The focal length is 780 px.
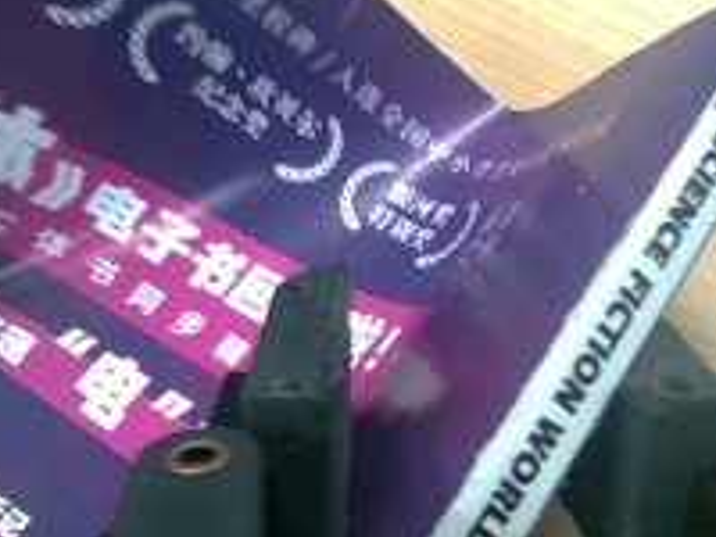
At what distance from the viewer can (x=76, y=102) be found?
0.452 ft

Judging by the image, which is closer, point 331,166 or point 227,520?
point 227,520

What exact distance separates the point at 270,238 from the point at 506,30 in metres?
0.069

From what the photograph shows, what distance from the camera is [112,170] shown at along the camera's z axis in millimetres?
142

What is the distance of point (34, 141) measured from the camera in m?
0.138

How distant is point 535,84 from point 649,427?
0.321 feet

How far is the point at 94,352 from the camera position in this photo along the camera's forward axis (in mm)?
133

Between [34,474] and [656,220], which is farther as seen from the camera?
[34,474]

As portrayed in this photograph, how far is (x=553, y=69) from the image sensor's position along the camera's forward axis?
6.07 inches

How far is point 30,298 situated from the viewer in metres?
0.141

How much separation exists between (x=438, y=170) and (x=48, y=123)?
0.069 meters

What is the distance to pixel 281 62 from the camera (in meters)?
0.140

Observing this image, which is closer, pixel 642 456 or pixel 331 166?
pixel 642 456

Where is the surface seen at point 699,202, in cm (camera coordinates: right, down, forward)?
(2.8, -0.5, 6.3)

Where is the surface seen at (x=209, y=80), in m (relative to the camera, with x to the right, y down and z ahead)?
(-0.026, -0.033, 0.139)

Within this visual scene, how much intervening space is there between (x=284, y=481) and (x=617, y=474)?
0.032 metres

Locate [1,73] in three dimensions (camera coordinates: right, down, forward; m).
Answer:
(-0.060, -0.033, 0.134)

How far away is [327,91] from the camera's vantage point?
142 mm

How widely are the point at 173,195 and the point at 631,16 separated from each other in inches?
3.83

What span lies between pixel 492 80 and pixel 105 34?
0.241 ft

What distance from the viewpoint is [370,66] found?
0.465ft
